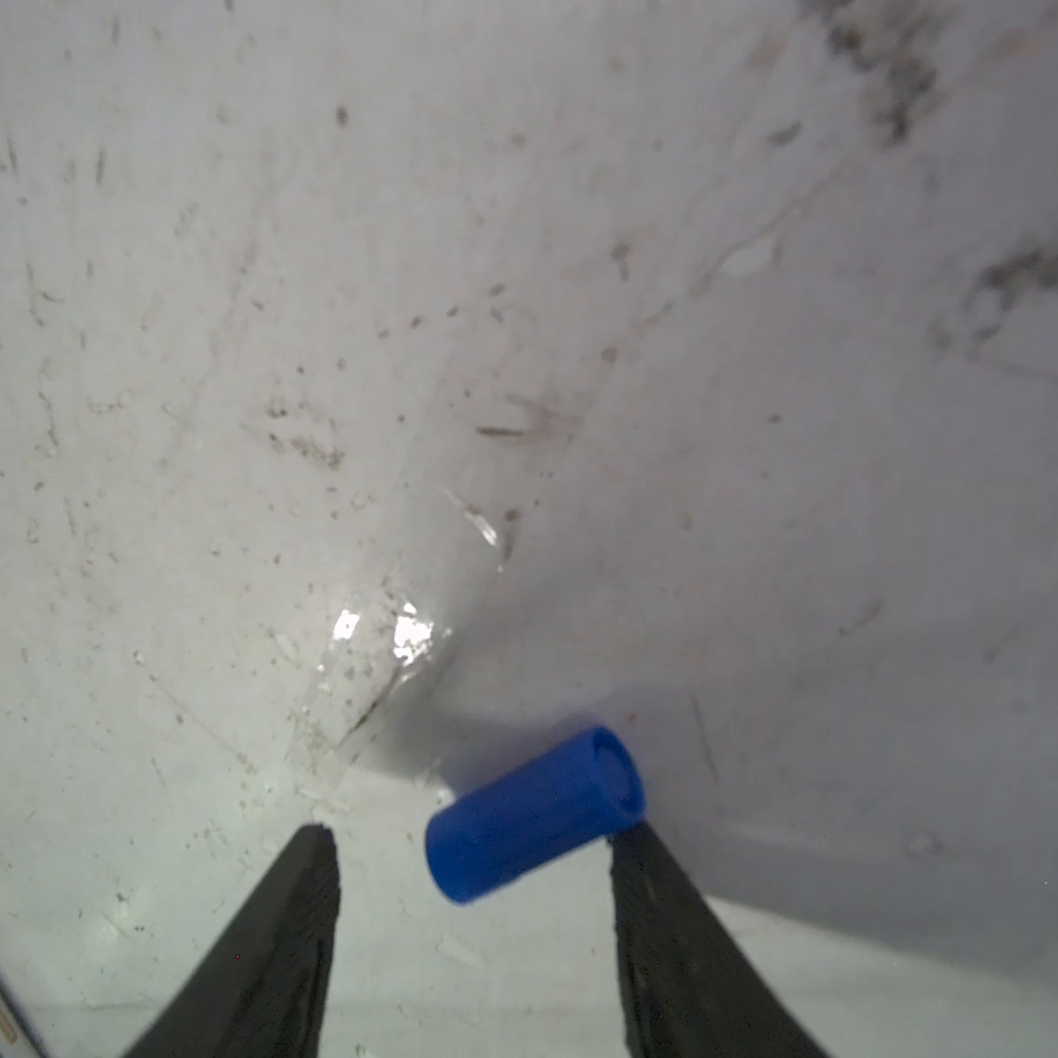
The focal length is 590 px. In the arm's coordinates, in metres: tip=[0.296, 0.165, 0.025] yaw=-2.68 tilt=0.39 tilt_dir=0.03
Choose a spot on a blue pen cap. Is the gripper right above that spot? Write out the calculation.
Blue pen cap: at (573, 795)
Where the gripper would land: (459, 850)
Offset right in the image ≈ 0.017 m
Offset up in the image ≈ 0.015 m
Image right, in the arm's axes = (cos(yaw), sin(yaw)) = (cos(-2.68), sin(-2.68)) = (-0.895, -0.445)
Image up, in the arm's axes = (-sin(yaw), cos(yaw)) = (0.445, -0.895)
Move = offset right × image right + offset up × image up = 0.017 × (-0.895, -0.445) + 0.015 × (0.445, -0.895) = (-0.009, -0.021) m
Goal = tip + move = (0.296, 0.165) + (-0.009, -0.021) = (0.287, 0.144) m
Distance to move = √((-0.009)² + (-0.021)²) = 0.023 m
Lined up (within 0.02 m)? 0.023 ≥ 0.02, so no
